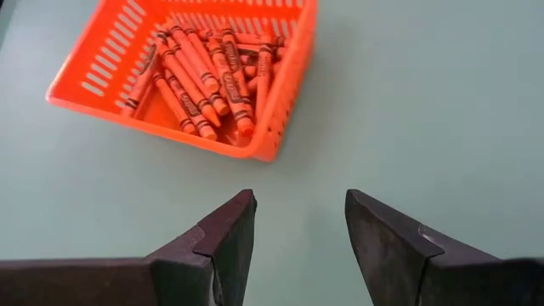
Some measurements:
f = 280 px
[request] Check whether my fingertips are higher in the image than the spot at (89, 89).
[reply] No.
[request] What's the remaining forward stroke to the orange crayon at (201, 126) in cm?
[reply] 7.4 centimeters.
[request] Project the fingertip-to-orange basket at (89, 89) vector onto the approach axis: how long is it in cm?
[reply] 9.6 centimeters.
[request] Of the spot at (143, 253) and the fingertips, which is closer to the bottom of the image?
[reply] The spot at (143, 253).
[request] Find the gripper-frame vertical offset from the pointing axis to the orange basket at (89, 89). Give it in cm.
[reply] Up: 3.4 centimeters.
